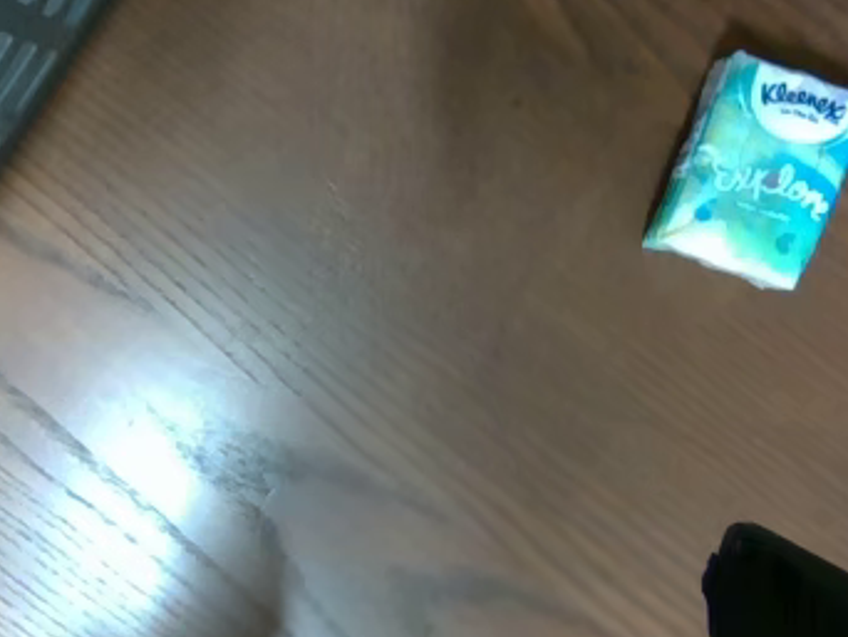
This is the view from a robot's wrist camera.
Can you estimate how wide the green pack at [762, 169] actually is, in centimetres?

~5.6 cm.

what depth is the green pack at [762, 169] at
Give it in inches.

~11.1 in.

